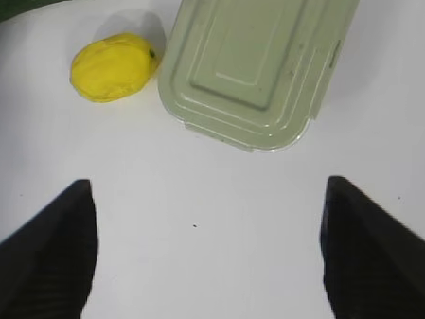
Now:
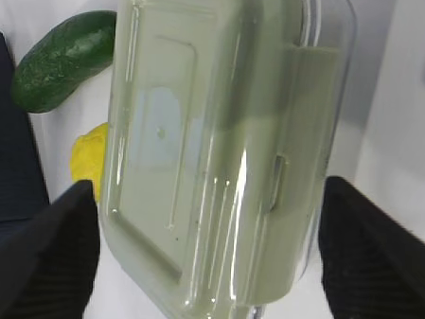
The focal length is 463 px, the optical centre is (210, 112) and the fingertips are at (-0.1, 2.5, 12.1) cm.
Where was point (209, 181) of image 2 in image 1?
[307, 48]
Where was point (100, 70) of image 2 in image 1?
out of view
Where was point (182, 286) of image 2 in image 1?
[270, 111]
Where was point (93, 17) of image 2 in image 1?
out of view
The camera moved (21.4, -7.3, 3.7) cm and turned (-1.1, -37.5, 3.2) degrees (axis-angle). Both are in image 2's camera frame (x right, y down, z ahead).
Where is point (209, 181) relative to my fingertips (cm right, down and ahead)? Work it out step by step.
Match in image 1: (307, 48)
Lens distortion: small
Corrected for the turn = (307, 48) rotated by (1.1, 37.5, -3.2) degrees = (743, -15)
Disparity in x = 743 − 209 = 534 px
Pixels from centre = 743 − 210 = 533 px
Depth = (focal length × move right − pixels from centre × move ahead) / disparity = (463 × 21.4 − 533 × 3.7) / 534 = (9908.2 − 1972.1) / 534 = 7936.1 / 534 = 14.9 cm
Right of the camera = (x − centre x) × depth / focal length = (209 − 210) × 14.9 / 463 = 0.0 cm
Down from the camera = (y − centre y) × depth / focal length = (181 − 112) × 14.9 / 463 = 2.2 cm
Offset = (right, down, depth) − fingertips = (0.0, 2.2, 14.9) − (-0.1, 2.5, 12.1) = (0.1, -0.3, 2.8) cm
Between the fingers? no
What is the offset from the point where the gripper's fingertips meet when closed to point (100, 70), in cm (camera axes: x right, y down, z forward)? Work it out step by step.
Match in image 1: out of view, so can't triangulate
Depth by eye ≈ 31.3 cm
Right of the camera = (x − centre x) × depth / focal length = (100 − 210) × 31.3 / 463 = -7.4 cm
Down from the camera = (y − centre y) × depth / focal length = (70 − 112) × 31.3 / 463 = -2.8 cm
Offset = (right, down, depth) − fingertips = (-7.4, -2.8, 31.3) − (-0.1, 2.5, 12.1) = (-7.3, -5.3, 19.2) cm
Between the fingers? no
